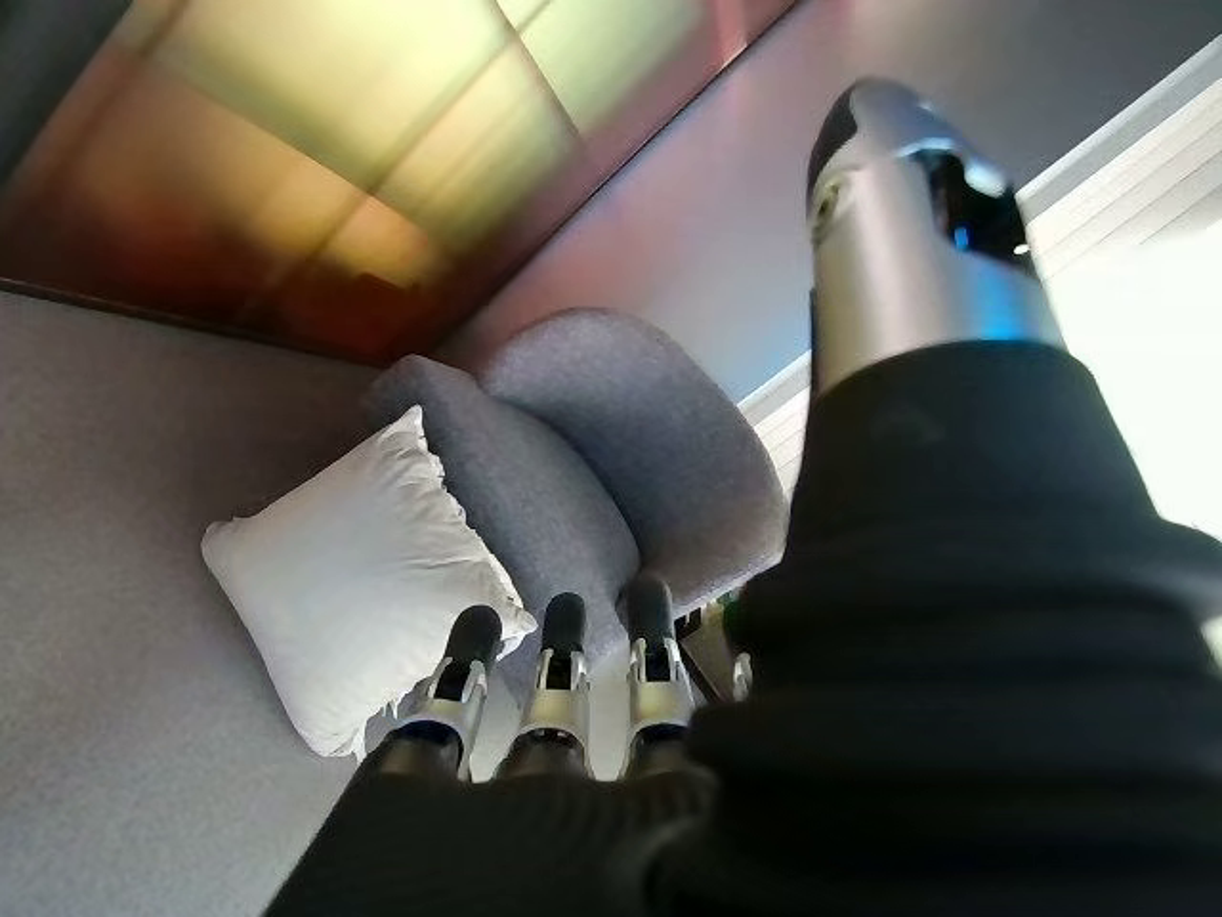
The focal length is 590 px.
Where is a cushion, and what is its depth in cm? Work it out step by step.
Pixel: (358, 575)
Edges: (260, 651), (476, 533)
Size in the image = √((476 - 260)² + (651 - 533)²) = 246 px
True size ≈ 34.9 cm
Depth = focal length × true size / size in the image = 590 × 34.9 / 246 = 83.7 cm
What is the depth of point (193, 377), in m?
1.118
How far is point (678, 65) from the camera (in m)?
1.530
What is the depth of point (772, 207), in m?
1.608
